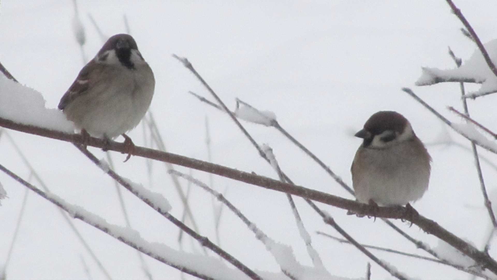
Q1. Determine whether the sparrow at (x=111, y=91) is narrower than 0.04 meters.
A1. no

